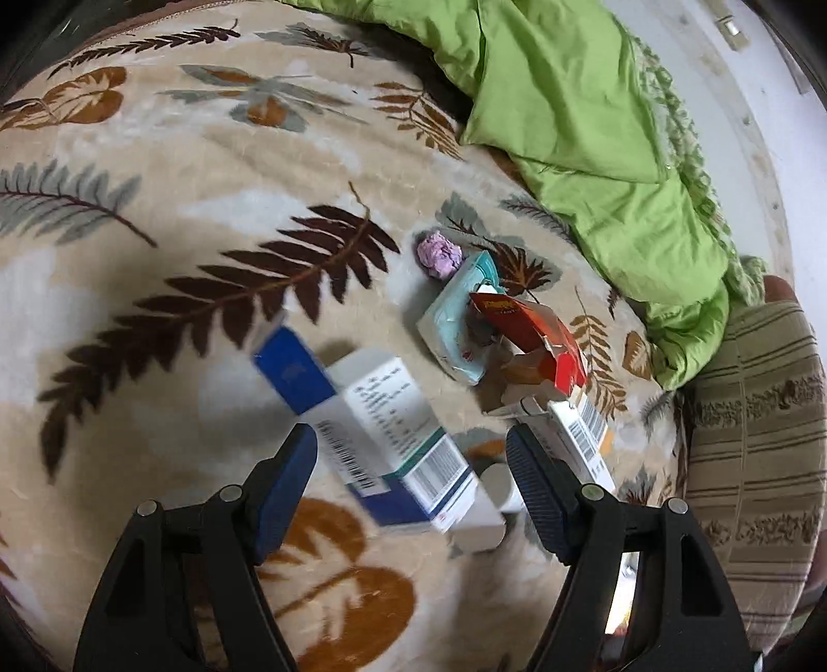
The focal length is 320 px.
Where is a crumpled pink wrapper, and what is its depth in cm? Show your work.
Location: (440, 255)
Edge pixels: (425, 271), (449, 240)
Apparent span = √((449 − 425)² + (271 − 240)²) = 39 px
Actual span ≈ 2.6 cm
Depth = focal length × actual span / apparent span = 320 × 2.6 / 39 = 21.3 cm
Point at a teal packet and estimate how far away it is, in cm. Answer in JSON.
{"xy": [456, 320], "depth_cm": 17.6}
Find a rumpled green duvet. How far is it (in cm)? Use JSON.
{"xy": [584, 108], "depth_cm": 27.2}
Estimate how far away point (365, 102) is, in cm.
24.2
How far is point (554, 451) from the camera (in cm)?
19.3
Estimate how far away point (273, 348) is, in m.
0.12
